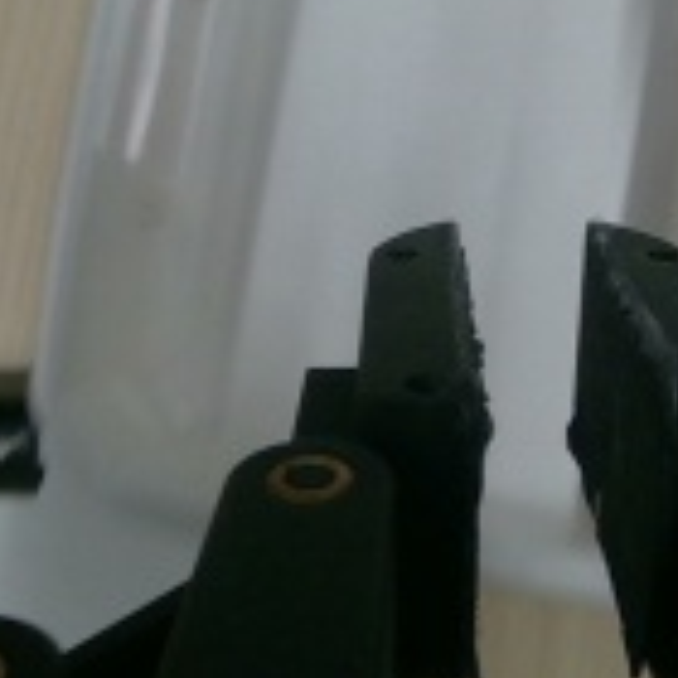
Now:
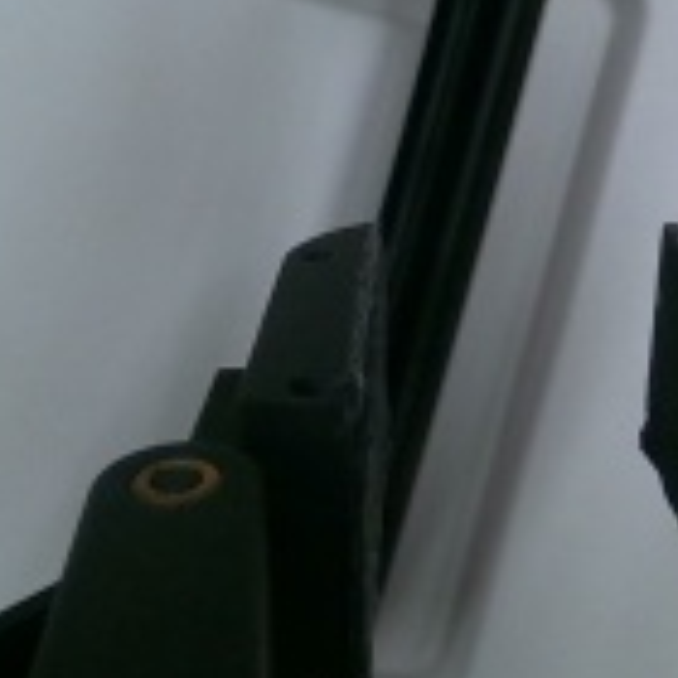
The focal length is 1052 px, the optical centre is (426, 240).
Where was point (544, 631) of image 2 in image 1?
out of view
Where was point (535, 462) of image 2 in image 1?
out of view
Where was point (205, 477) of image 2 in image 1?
on the gripper
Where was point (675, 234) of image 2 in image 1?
on the gripper
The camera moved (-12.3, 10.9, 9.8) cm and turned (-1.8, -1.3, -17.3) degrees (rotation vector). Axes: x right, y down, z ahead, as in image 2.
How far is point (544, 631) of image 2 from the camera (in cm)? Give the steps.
Match in image 1: out of view, so can't triangulate
Depth: about 14.9 cm
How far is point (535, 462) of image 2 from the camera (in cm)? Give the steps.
Match in image 1: out of view, so can't triangulate
Depth: about 15.0 cm
